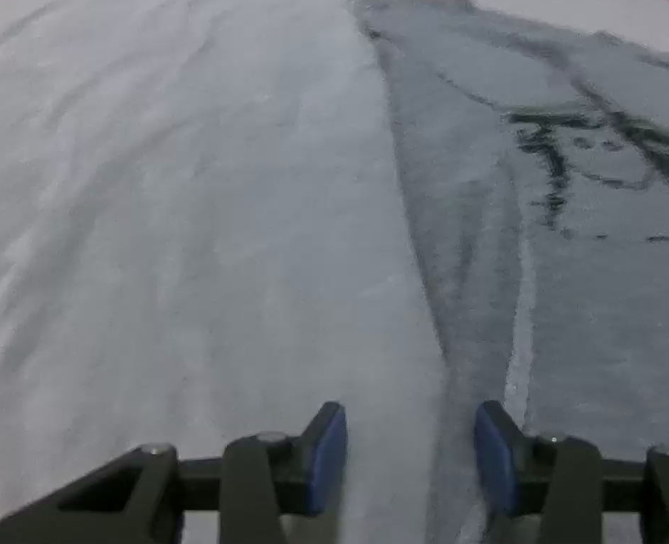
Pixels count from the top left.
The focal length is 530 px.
Locate the grey T-shirt and estimate the distance from the camera (centimeters). Write "none" for anything that's not in the picture.
column 593, row 213, 24.9 centimetres

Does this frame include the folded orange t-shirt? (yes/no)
no

Is point column 261, row 159 or point column 664, row 38 the nearer one?
It looks like point column 261, row 159 is nearer.

